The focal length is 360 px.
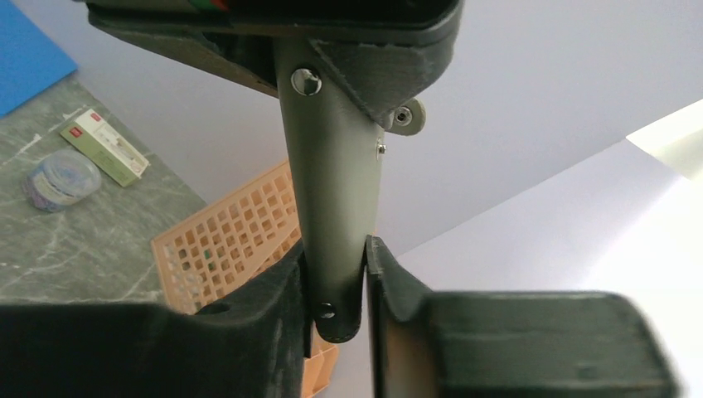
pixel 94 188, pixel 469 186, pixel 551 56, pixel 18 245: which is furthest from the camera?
pixel 469 186

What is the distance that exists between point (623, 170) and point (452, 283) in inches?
17.52

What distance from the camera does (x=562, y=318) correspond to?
0.033 meters

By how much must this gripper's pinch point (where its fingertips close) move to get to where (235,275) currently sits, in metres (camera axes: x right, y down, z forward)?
(-0.165, 0.091, 0.353)

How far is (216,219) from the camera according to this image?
52.9 centimetres

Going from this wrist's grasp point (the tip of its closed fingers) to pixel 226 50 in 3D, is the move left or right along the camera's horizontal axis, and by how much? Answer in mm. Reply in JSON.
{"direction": "left", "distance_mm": 22}

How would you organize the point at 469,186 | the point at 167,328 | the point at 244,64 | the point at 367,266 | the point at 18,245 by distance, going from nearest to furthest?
the point at 167,328 → the point at 244,64 → the point at 367,266 → the point at 18,245 → the point at 469,186

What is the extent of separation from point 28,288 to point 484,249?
762 millimetres

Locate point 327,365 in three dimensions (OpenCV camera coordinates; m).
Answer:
(-0.060, 0.337, 0.720)

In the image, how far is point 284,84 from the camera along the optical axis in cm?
8.1

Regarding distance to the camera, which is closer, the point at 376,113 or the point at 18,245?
the point at 376,113

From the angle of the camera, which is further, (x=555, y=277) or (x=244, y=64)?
(x=555, y=277)

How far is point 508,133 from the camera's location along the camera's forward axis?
758 millimetres

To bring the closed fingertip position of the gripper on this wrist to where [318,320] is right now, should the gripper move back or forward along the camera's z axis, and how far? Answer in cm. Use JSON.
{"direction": "back", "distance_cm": 3.1}

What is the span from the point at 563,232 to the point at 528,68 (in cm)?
34.0

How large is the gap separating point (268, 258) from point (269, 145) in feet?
0.958

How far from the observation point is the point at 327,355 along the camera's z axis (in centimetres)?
71.3

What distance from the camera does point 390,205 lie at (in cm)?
82.6

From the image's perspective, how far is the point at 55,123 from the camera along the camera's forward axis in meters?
0.506

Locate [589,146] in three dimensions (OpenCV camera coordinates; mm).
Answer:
(531, -116, 816)

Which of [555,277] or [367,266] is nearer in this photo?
[367,266]

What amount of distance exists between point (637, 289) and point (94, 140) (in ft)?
2.904

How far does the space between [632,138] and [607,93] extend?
0.165 m

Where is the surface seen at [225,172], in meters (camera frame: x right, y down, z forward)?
(-0.270, -0.051, 0.731)

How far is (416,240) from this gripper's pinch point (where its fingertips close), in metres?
0.778

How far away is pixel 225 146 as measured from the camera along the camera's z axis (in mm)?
700

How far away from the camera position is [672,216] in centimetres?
65.4
